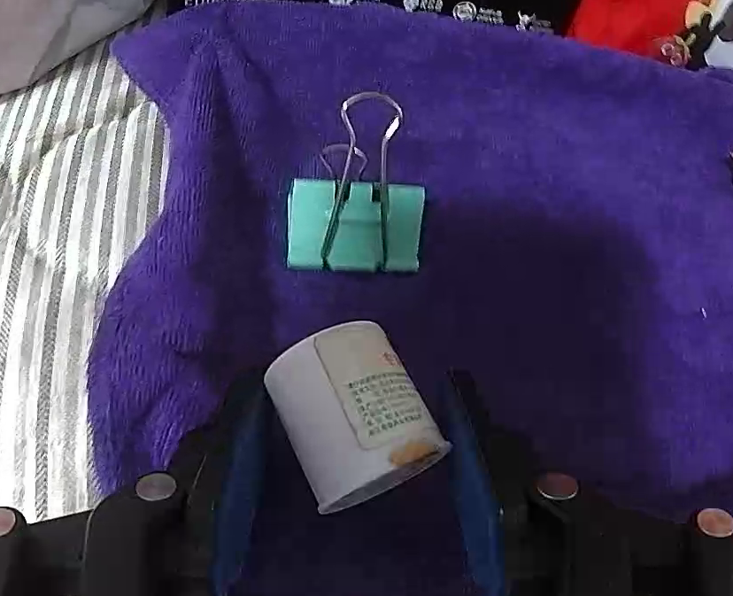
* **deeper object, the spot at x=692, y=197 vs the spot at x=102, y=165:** The spot at x=692, y=197.
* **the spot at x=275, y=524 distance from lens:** 5 inches.
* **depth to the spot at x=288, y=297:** 6 inches.
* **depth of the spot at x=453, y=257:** 7 inches.
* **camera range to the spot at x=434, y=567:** 5 inches.
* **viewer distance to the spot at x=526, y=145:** 8 inches.
